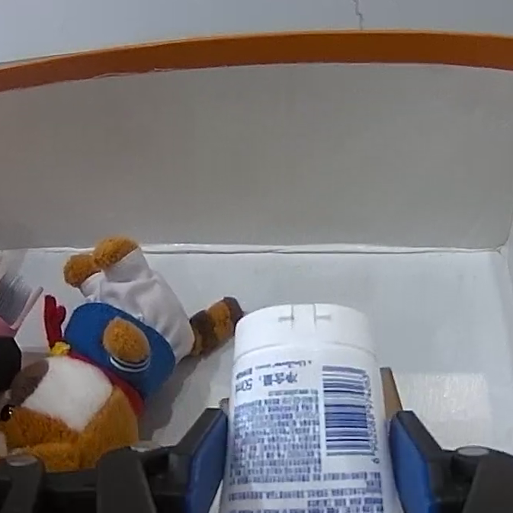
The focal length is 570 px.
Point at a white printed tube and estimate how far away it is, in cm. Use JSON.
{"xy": [310, 492], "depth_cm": 11.2}
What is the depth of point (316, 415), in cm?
12.3
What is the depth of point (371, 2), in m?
1.003
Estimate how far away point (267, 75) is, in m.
0.194
